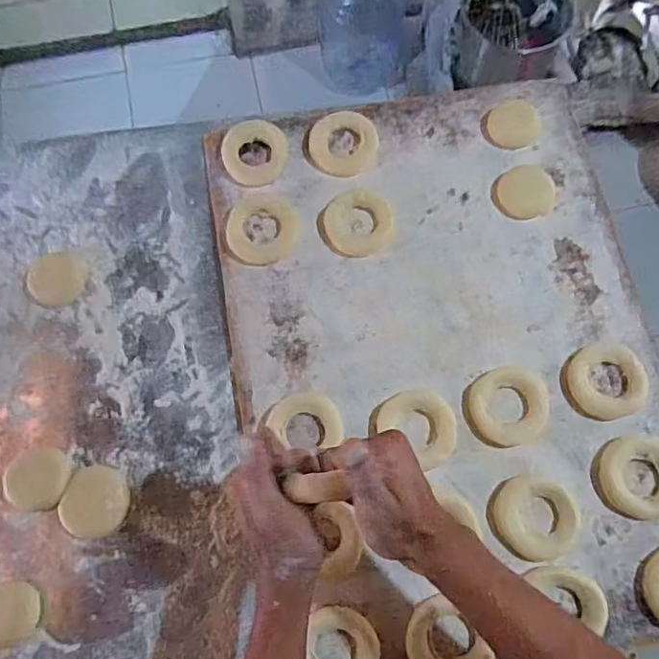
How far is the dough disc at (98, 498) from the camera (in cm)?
51.2
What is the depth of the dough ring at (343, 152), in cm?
59.2
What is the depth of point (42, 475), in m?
0.509
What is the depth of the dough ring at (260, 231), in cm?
57.0
